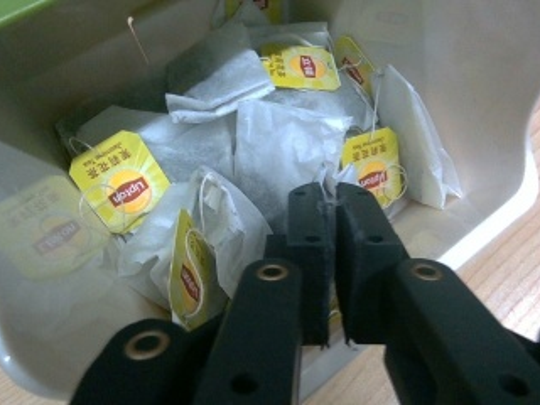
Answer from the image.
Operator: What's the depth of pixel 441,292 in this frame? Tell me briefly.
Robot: Seen from the camera, pixel 441,292 lies at a depth of 6.4 cm.
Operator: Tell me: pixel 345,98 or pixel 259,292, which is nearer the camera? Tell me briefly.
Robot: Comparing how far pixel 345,98 and pixel 259,292 are from the camera, the nearer is pixel 259,292.
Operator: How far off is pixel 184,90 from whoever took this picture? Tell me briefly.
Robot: The camera is separated from pixel 184,90 by 14.0 cm.
